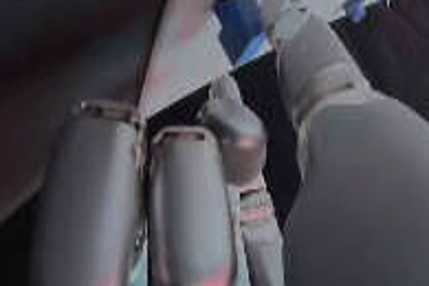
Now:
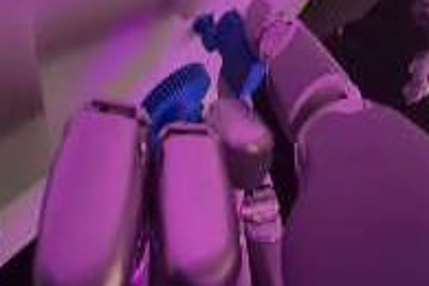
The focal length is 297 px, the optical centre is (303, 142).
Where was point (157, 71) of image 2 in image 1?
out of view
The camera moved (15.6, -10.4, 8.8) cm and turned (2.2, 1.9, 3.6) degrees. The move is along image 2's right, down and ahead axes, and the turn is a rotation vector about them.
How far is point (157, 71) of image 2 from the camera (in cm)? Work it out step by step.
Match in image 1: out of view, so can't triangulate
Depth by eye ≈ 15.6 cm
